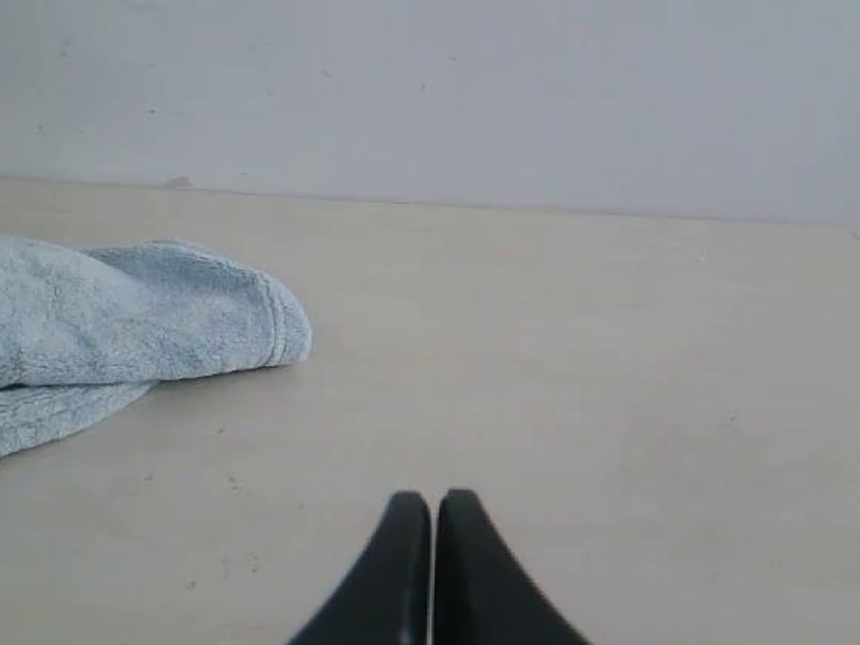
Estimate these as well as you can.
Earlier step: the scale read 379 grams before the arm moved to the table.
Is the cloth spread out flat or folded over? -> Folded over
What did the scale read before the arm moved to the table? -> 379 grams
From the fingertips, how far forward (along the gripper axis) is the towel at pixel <119, 335>? -> I'd say 10.9 inches.
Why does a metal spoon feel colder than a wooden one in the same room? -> Metal conducts heat away from your hand faster than wood does.
Which direction and how far sideways to align the fingertips with the towel at pixel <119, 335>? -> 6.5 inches to the left, more or less.
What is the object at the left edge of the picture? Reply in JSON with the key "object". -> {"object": "towel"}
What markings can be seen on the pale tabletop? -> It has a few small dark specks scattered across it.
